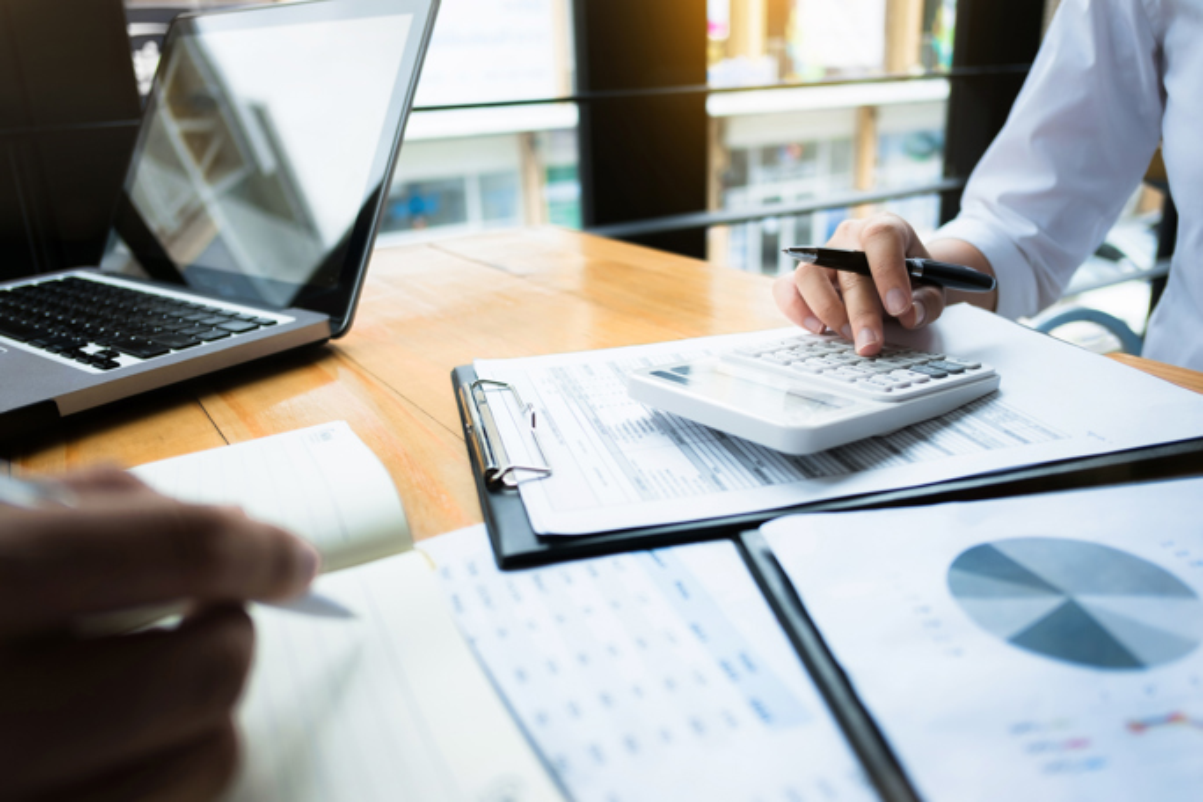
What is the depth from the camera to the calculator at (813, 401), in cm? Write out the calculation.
Edges: (628, 384), (998, 375)
Physical span across the view ~ 17.3 cm
Apparent span = sqrt((998 - 628)**2 + (384 - 375)**2) = 370 px
Focal length ~ 900 px
Distance = focal length * physical span / apparent span = 900 * 17.3 / 370 = 42.1 cm
